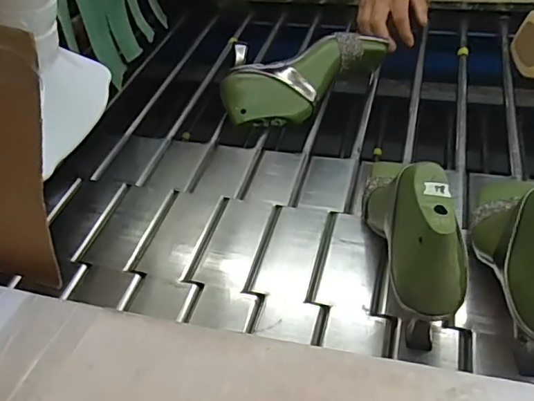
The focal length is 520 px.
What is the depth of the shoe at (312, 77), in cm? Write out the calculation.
Edges: (223, 79), (381, 63)
Physical size across the view ≈ 22.0 cm
Size in the image = √((381 − 223)² + (79 − 63)²) = 159 px
Distance from the camera = focal length × physical size / size in the image = 520 × 22.0 / 159 = 71.9 cm
